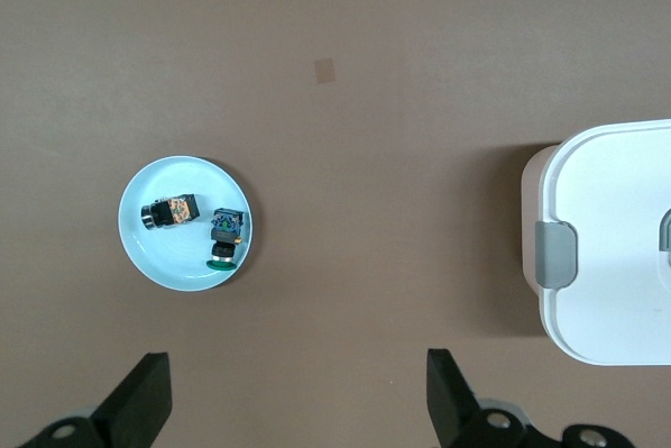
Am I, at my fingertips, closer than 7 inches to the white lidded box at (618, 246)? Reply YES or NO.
NO.
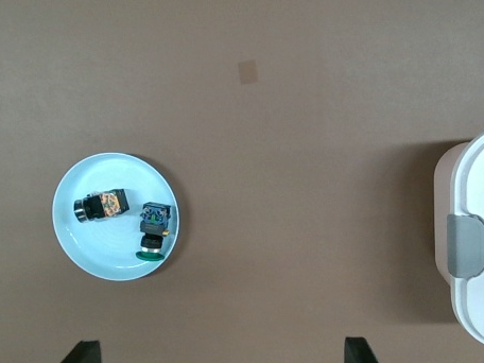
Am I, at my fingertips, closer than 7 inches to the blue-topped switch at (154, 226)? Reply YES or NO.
NO.
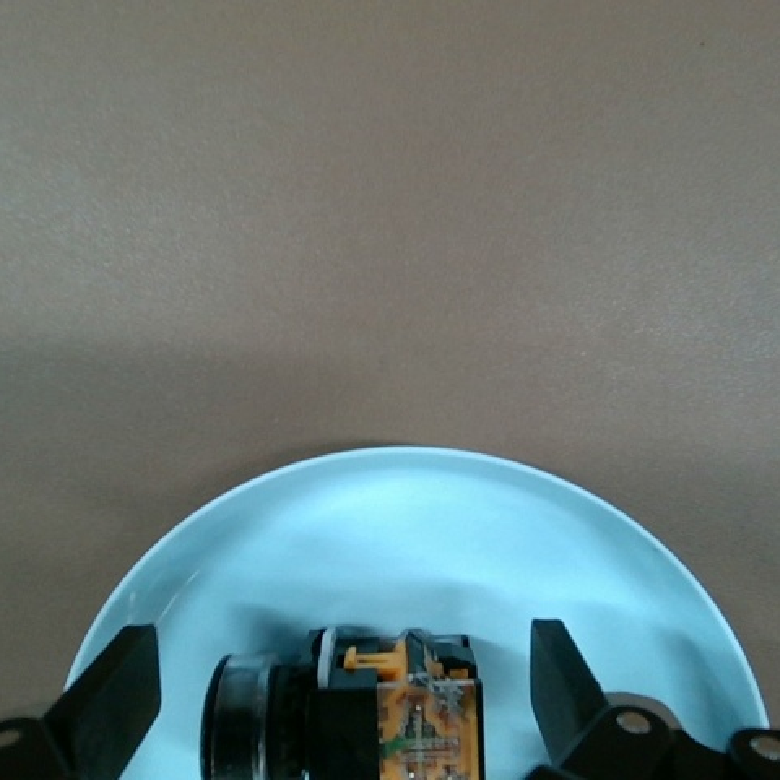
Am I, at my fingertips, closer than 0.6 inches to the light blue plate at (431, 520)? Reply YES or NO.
NO.
